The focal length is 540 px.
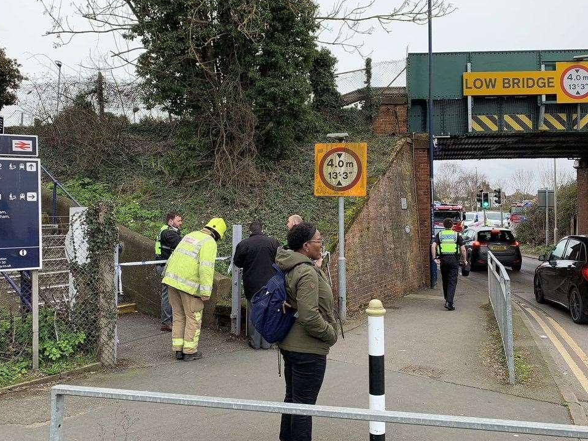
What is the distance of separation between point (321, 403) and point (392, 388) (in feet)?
3.32

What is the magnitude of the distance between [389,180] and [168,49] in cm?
624

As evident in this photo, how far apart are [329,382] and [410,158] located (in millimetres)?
10640

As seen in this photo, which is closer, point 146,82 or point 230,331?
point 230,331

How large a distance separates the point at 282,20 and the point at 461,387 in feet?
33.7

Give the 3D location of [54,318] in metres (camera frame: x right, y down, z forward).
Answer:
(-2.95, 1.21, 6.79)

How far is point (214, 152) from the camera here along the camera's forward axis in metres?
13.6

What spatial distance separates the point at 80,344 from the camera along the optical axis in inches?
269

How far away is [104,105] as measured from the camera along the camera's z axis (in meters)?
16.4

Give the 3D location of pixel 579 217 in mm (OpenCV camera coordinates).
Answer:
(16192, -159, 30044)

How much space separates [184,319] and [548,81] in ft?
45.5

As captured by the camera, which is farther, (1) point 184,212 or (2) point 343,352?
(1) point 184,212

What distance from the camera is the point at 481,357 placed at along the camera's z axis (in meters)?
7.51

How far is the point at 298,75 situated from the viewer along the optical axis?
44.6ft

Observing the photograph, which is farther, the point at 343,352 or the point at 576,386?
the point at 343,352

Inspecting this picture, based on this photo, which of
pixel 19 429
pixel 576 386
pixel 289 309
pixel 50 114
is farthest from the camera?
pixel 50 114

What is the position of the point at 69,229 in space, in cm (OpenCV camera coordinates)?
(-287, 11, 701)

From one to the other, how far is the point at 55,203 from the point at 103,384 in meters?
8.01

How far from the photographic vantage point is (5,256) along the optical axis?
6.28 metres

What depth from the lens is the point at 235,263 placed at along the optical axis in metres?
7.24

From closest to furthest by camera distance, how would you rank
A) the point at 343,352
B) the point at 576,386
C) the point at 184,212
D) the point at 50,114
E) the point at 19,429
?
the point at 19,429 < the point at 576,386 < the point at 343,352 < the point at 184,212 < the point at 50,114

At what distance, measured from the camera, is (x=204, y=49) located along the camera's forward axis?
1314 cm

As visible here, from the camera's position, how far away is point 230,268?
360 inches
